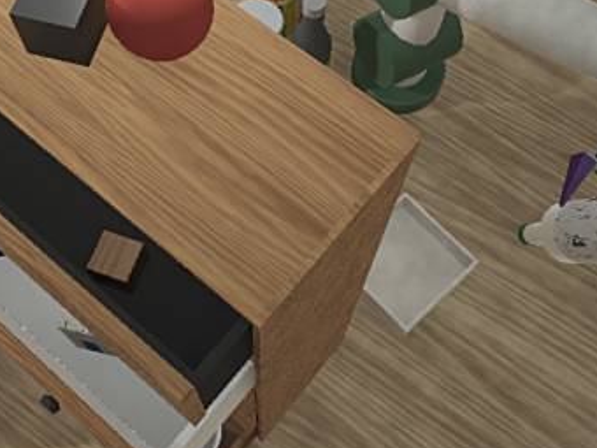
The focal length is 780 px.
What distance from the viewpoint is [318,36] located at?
103.2cm

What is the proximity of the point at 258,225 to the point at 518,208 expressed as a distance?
2.433ft

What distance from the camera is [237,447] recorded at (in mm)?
914

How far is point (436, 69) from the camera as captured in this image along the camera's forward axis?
1.184m

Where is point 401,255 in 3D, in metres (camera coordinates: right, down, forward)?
(0.145, 0.044, 1.105)

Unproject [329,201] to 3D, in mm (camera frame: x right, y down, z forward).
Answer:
(20, -15, 494)

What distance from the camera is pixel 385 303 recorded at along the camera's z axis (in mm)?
1079

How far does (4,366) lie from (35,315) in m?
0.385

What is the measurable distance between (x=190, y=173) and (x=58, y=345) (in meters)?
0.272

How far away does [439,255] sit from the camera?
110.7 centimetres

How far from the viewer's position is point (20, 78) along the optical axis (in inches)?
20.42

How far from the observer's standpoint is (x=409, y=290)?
3.564 feet

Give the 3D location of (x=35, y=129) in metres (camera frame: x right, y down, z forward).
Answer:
(-0.174, -0.063, 0.505)

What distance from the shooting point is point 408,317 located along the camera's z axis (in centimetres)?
107.3

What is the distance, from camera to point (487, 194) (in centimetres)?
114.8
